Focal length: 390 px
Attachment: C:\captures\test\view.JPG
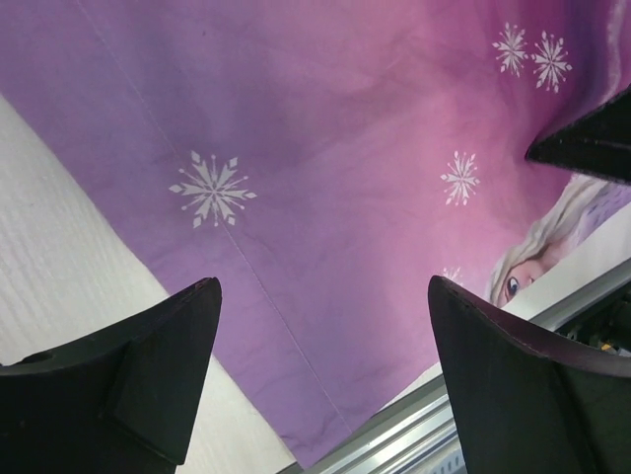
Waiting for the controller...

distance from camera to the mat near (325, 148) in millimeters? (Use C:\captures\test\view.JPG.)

229

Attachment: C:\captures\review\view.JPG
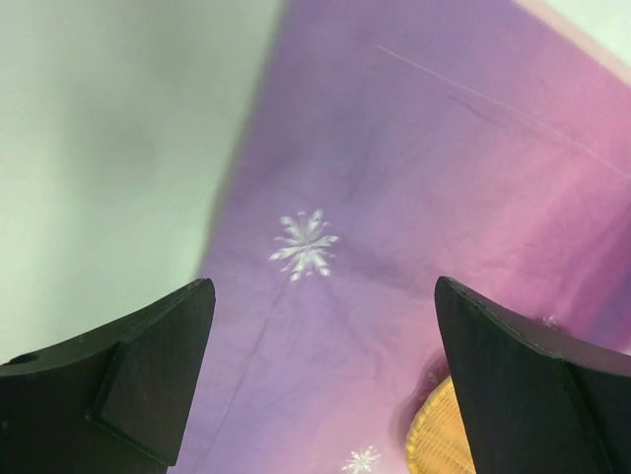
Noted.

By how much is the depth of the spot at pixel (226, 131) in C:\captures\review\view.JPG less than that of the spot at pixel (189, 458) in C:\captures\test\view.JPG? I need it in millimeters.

70

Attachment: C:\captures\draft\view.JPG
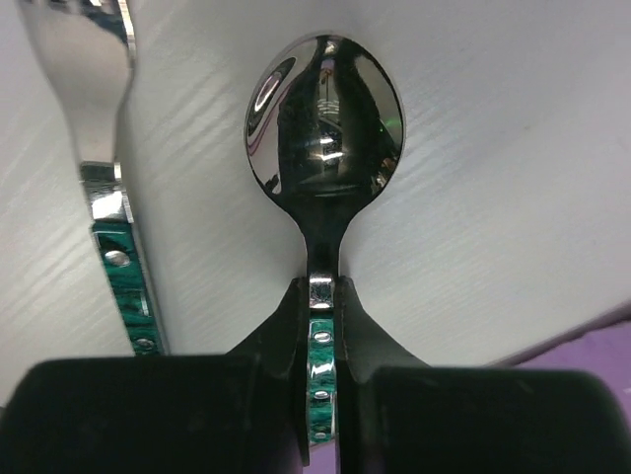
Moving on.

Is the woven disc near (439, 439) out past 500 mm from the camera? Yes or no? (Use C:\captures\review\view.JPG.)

no

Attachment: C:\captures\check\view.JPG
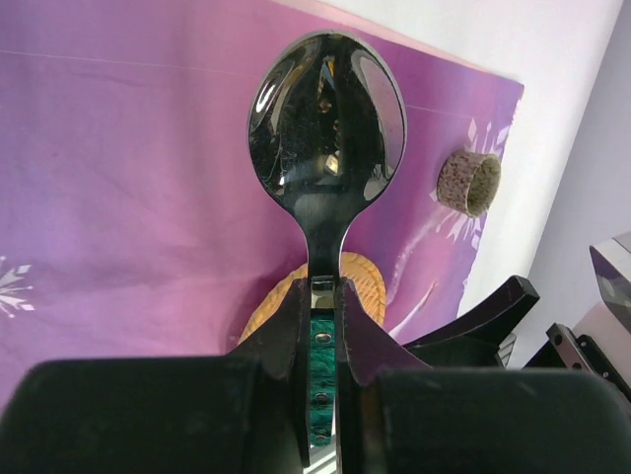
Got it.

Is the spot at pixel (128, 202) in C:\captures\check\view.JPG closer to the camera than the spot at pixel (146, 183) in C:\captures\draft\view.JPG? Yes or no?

no

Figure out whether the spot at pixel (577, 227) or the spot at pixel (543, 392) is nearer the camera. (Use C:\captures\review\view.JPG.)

spot at pixel (543, 392)

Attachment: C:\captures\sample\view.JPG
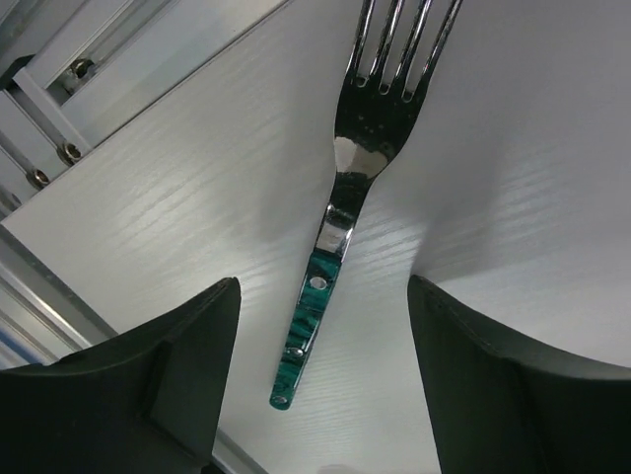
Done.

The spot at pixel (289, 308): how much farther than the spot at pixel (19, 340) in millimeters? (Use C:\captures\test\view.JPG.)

67

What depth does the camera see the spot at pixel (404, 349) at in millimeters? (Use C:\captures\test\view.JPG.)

323

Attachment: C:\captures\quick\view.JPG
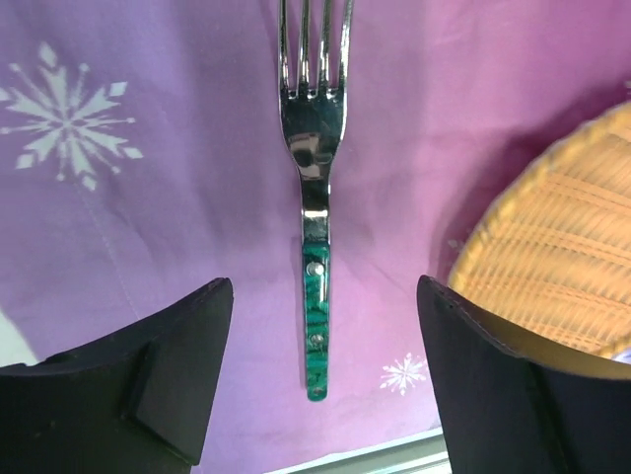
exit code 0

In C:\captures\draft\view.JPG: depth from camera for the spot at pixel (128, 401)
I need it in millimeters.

32

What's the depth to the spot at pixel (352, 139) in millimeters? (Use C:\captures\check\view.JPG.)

111

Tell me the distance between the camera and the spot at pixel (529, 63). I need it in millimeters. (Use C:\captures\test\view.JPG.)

284

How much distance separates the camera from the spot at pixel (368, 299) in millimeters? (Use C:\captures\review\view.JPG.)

253

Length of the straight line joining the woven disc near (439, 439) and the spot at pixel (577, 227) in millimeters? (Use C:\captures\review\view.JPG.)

206

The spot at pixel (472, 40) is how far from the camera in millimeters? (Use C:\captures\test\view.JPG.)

253

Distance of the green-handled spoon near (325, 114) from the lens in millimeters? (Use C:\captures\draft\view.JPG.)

99

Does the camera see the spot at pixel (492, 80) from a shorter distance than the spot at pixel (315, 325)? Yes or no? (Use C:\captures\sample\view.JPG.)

yes

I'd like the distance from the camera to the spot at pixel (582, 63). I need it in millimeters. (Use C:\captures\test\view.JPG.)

308

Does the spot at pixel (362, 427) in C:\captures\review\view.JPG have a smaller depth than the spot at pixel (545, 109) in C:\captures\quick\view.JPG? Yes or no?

no

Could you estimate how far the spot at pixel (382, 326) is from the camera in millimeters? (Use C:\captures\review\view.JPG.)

265

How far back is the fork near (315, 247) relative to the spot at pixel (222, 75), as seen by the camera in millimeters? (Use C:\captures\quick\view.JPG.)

41

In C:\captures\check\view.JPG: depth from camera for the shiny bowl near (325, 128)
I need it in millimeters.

110

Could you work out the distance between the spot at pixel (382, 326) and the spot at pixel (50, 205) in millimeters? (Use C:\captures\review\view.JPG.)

205

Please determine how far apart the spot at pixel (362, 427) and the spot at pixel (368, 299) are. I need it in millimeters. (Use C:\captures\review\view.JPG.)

122

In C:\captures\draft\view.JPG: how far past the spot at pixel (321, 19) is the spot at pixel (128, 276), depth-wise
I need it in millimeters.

33

